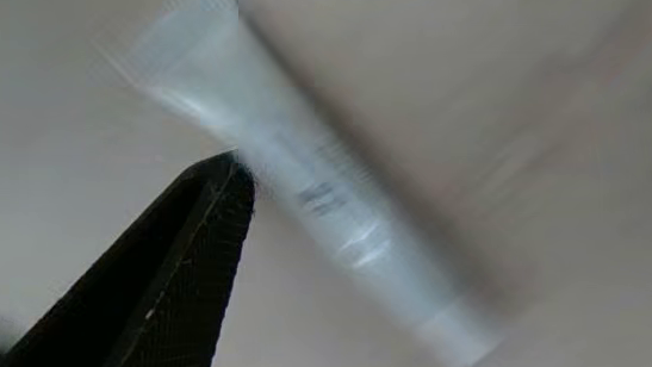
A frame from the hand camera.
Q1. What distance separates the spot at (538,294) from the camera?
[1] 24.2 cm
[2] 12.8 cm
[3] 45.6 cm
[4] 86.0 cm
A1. [2]

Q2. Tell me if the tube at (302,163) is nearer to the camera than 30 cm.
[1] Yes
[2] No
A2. [1]

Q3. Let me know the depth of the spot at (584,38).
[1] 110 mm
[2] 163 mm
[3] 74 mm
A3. [1]

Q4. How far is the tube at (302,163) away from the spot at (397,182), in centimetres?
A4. 1.6 cm

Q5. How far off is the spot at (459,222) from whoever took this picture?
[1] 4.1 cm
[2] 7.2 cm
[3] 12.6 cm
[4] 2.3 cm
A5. [3]

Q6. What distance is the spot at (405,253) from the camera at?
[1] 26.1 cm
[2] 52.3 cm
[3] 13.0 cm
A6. [3]

